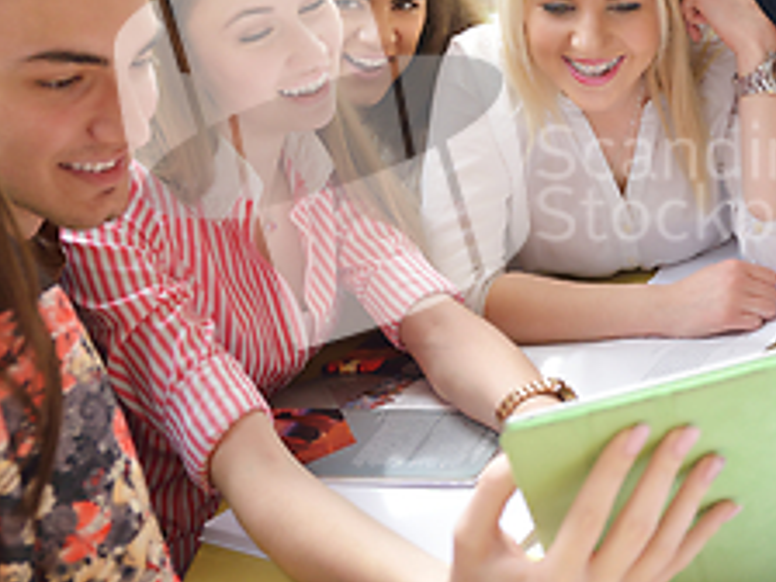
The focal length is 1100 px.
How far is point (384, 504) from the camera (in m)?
0.950
